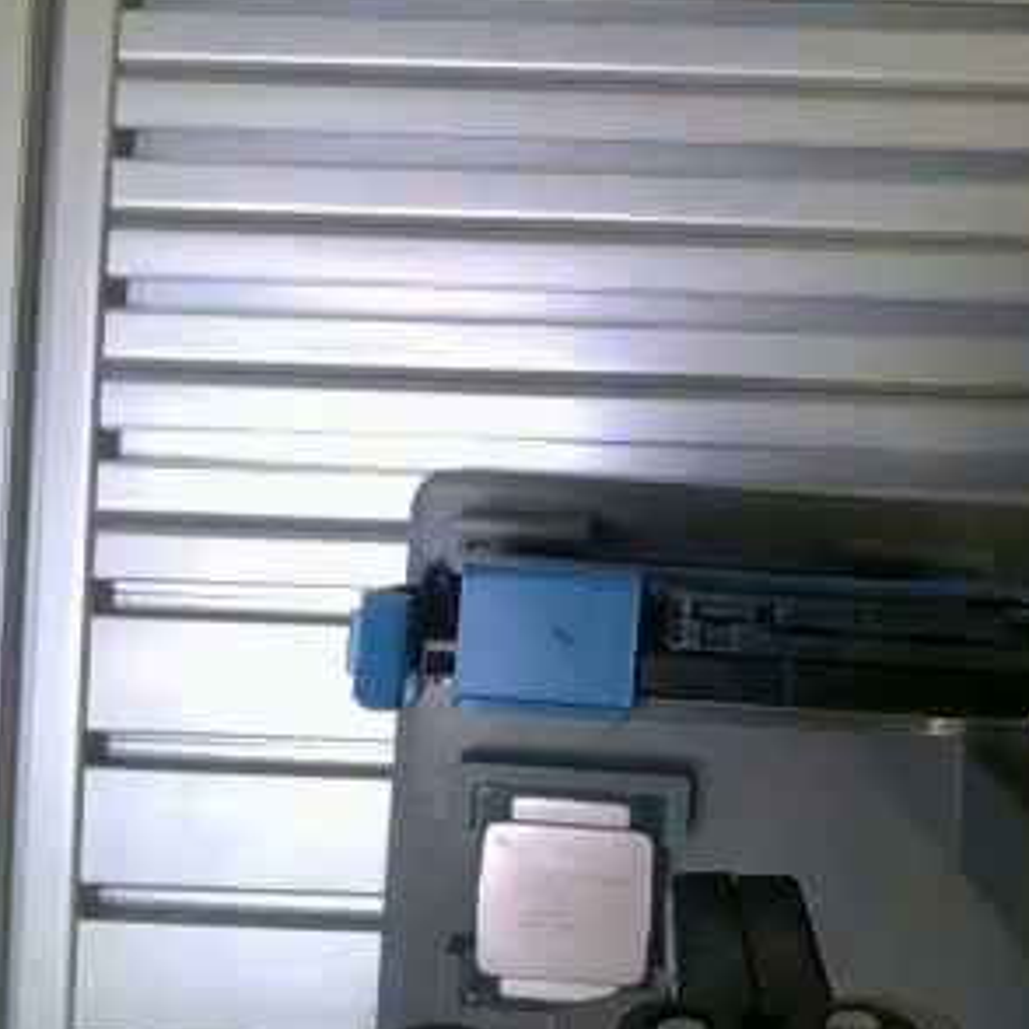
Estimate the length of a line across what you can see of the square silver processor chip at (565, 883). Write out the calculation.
True size ≈ 3.8 cm
Opposite edges: (565, 827), (565, 985)
Size in pixels = 985 - 827 = 158 px
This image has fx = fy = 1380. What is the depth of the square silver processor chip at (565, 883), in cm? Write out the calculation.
Depth = focal length * true size / size in pixels = 1380 * 3.8 / 158 = 33.2 cm
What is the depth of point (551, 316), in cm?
36.0
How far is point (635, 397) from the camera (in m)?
0.358
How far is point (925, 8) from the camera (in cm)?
36.1
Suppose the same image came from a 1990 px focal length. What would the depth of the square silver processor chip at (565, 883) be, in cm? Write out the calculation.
Depth = focal length * true size / size in pixels = 1990 * 3.8 / 158 = 47.9 cm
